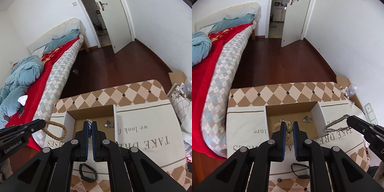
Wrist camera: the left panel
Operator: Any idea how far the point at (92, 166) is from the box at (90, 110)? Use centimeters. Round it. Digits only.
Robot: 20
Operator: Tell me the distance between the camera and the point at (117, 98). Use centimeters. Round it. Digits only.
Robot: 38
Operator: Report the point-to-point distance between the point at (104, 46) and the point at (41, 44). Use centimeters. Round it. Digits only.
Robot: 160
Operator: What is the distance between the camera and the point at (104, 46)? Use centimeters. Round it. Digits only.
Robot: 198
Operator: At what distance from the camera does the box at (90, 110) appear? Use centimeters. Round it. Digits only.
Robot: 31
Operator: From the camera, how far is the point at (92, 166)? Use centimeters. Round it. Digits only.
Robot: 23
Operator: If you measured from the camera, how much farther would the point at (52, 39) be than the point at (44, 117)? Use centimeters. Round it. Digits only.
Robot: 122
